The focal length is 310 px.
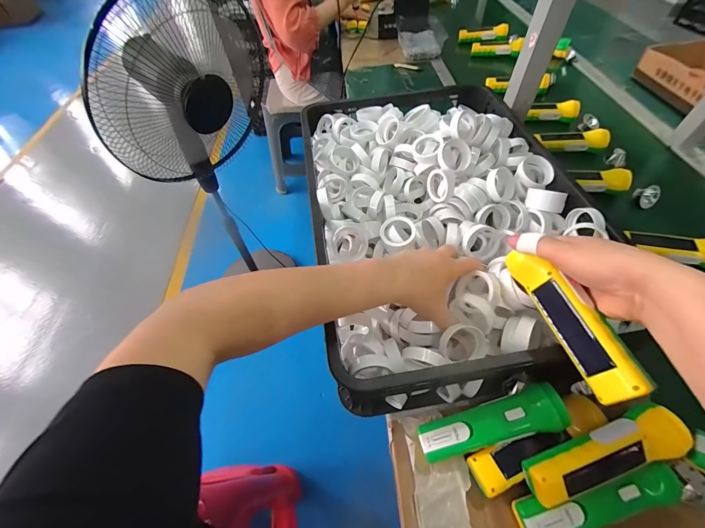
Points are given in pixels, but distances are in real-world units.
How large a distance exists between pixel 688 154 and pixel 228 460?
1.549 meters

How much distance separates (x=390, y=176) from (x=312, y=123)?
0.213 metres

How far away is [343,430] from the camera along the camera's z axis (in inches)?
43.60

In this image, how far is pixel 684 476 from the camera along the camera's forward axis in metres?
0.342

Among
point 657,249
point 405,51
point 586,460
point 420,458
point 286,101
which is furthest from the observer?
point 286,101

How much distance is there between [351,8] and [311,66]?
0.252 metres

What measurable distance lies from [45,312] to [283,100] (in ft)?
5.180

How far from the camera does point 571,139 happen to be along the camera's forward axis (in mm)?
723

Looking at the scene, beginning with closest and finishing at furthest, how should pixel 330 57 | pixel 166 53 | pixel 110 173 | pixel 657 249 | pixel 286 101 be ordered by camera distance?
pixel 657 249 → pixel 166 53 → pixel 330 57 → pixel 286 101 → pixel 110 173

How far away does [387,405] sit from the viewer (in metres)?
0.395

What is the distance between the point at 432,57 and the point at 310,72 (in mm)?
528

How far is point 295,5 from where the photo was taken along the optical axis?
1081 millimetres

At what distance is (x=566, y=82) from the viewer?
1.030 m

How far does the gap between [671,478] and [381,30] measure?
1399 millimetres

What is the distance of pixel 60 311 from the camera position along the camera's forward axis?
156.9 centimetres

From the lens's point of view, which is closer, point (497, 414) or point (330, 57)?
point (497, 414)

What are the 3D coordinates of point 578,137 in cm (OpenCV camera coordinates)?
(52.6, -29.5, 71.6)

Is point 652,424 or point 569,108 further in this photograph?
point 569,108

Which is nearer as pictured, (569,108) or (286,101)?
(569,108)

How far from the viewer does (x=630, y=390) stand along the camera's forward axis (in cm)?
25.6

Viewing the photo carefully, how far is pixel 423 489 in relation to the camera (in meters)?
0.360

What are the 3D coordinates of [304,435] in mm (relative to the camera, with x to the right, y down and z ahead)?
(-174, 623, 1118)

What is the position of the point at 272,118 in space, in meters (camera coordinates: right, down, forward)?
(-0.388, -0.706, 1.495)
